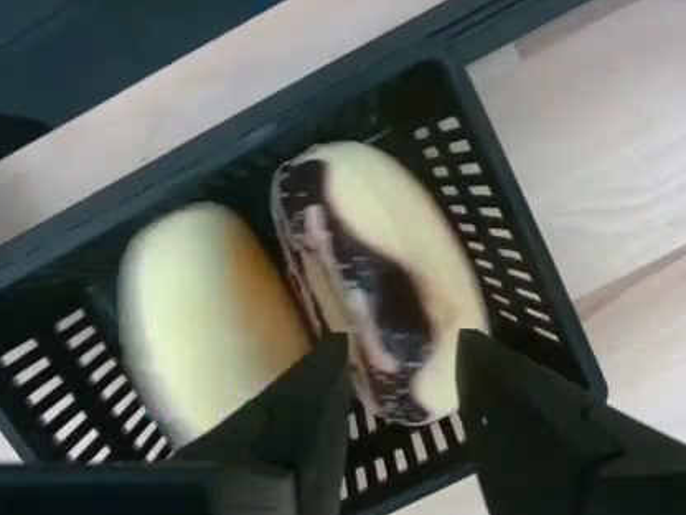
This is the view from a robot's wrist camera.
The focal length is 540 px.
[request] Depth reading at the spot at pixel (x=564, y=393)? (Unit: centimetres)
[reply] Maybe 7 centimeters.
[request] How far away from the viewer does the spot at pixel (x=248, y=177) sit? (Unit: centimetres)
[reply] Approximately 16 centimeters.
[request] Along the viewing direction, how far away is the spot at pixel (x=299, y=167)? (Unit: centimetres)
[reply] I'd estimate 14 centimeters.
